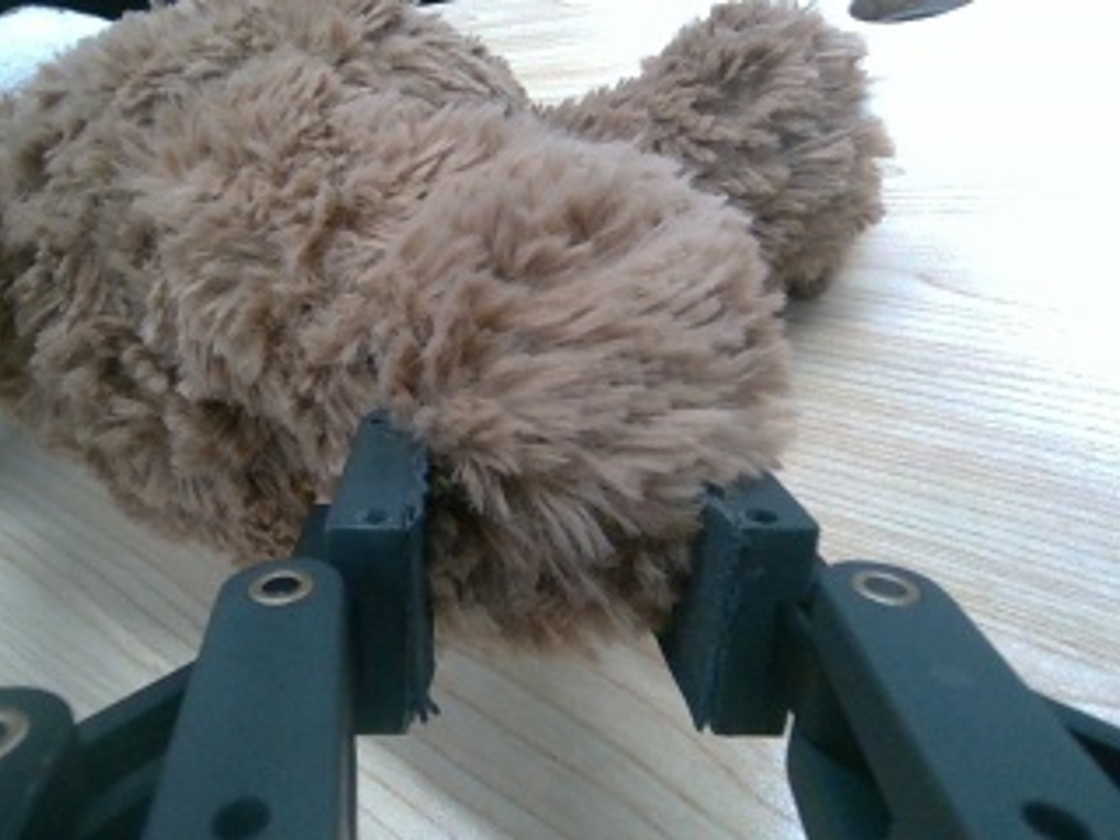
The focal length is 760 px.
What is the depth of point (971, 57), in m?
0.258
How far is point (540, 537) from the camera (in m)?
0.083
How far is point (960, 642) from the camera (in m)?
0.063
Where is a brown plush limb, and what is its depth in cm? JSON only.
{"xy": [743, 103], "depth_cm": 17.5}
